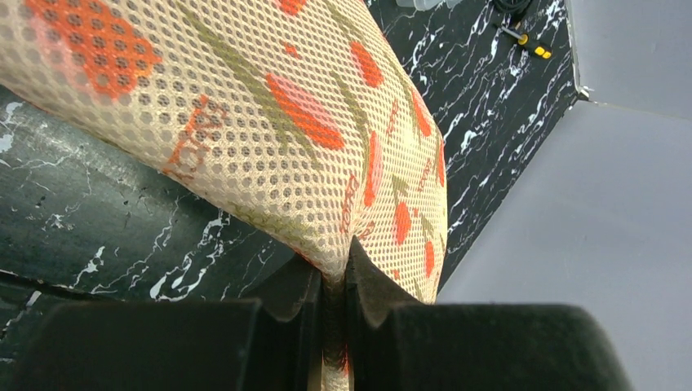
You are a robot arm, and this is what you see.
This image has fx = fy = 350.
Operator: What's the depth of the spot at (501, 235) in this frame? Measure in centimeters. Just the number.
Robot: 76.4
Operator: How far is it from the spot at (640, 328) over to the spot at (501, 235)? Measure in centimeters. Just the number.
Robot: 27.5
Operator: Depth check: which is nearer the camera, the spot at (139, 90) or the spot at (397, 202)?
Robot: spot at (139, 90)
